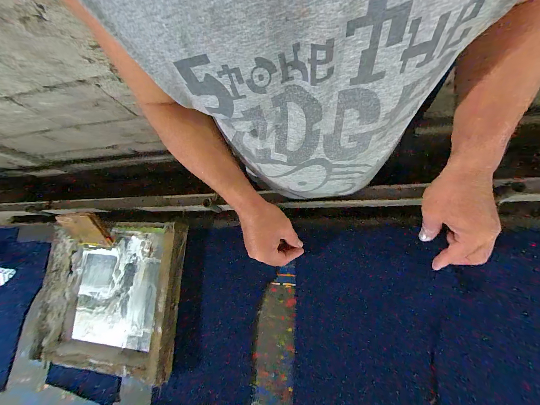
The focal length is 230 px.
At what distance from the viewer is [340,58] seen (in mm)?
208

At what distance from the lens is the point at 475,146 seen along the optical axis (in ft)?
0.92

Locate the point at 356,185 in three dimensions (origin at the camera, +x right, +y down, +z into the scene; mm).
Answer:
(145, -30, 383)

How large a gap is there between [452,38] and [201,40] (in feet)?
0.75

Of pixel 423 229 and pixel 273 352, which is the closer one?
pixel 423 229

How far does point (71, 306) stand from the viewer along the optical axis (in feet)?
1.81

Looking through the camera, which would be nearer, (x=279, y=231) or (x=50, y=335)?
(x=279, y=231)

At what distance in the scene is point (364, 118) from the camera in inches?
10.42

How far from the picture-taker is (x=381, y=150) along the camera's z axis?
0.33 meters

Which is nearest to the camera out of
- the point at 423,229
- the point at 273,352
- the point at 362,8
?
the point at 362,8

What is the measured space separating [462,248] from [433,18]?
0.27 metres

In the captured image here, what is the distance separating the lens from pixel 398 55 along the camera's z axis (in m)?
0.21

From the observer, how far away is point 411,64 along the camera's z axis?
0.708ft

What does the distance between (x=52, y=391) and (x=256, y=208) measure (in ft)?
2.22

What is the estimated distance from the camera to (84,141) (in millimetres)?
1045

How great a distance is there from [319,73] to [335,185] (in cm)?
19.1

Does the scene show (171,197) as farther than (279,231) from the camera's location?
Yes

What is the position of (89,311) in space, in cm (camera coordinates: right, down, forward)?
(-41.8, 25.4, 52.6)

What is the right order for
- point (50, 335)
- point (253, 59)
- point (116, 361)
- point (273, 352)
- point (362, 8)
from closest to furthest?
1. point (362, 8)
2. point (253, 59)
3. point (273, 352)
4. point (116, 361)
5. point (50, 335)

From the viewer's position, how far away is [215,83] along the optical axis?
23.9 centimetres

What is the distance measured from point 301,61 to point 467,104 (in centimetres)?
24.6

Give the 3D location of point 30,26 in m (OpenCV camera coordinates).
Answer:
(-0.607, -0.446, 0.574)

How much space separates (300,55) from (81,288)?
0.69 meters
